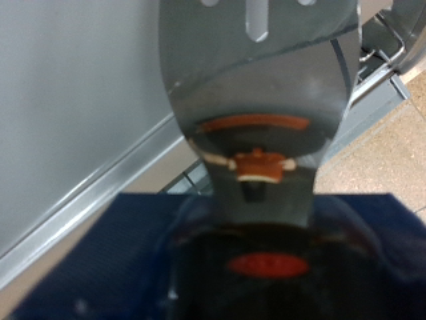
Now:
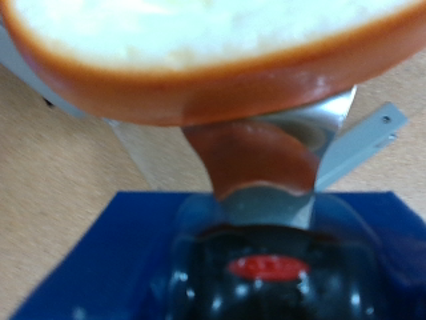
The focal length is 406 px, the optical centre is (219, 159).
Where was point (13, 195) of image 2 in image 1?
out of view
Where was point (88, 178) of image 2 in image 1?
out of view
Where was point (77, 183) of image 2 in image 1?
out of view
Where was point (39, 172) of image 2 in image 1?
out of view
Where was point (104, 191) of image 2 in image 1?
out of view
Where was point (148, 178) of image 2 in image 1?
out of view
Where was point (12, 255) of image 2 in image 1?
out of view
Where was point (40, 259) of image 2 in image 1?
out of view
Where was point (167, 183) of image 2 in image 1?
out of view
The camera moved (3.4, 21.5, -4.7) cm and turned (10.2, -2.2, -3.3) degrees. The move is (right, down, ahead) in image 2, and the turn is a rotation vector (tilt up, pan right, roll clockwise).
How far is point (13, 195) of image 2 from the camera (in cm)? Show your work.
In image 1: out of view, so can't triangulate
Depth ≈ 42.1 cm
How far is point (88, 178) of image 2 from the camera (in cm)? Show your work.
In image 1: out of view, so can't triangulate
Depth ≈ 41.6 cm
